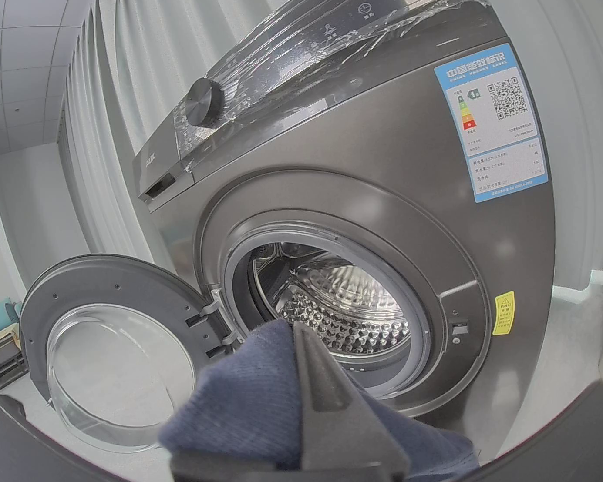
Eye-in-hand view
[request] What's the distance to the surface at (220, 316) from the camera position?
[reply] Estimated at 434 millimeters.
[request] Is the surface at (127, 188) more than 1600 millimeters from where the picture was taken?
[reply] No.
[request] Checking: how far is the surface at (323, 34) from my camera right now?
[reply] Looks like 141 millimeters.
[request] The surface at (184, 175) — depth?
[reply] The surface at (184, 175) sits about 300 millimeters away.
[request] Which is farther from the spot the photo was taken from, the surface at (177, 329) or the surface at (267, 125)?
[reply] Probably the surface at (177, 329).
[request] how far is the surface at (267, 125) from the surface at (127, 188) in real life
[reply] Straight line: 1351 millimeters.
[request] depth of the surface at (313, 232)
[reply] About 251 millimeters.
